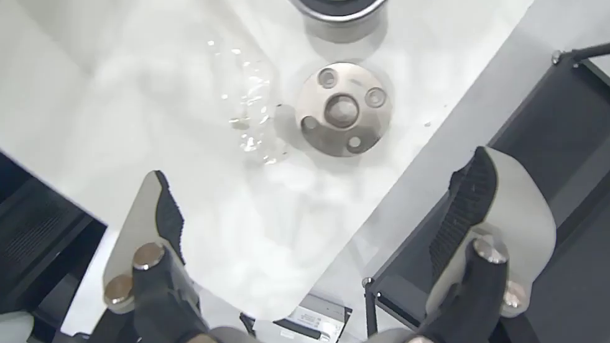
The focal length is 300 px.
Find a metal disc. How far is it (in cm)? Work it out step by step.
Location: (342, 109)
Opposite edges: (309, 77), (376, 143)
Size in the image = √((376 − 309)² + (143 − 77)²) = 94 px
Real size ≈ 5.6 cm
Depth = focal length × real size / size in the image = 300 × 5.6 / 94 = 17.9 cm
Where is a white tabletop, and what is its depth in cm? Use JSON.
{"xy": [90, 57], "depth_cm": 20.8}
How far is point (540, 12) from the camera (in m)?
0.694
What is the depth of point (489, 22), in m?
0.171
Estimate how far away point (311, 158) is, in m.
0.207
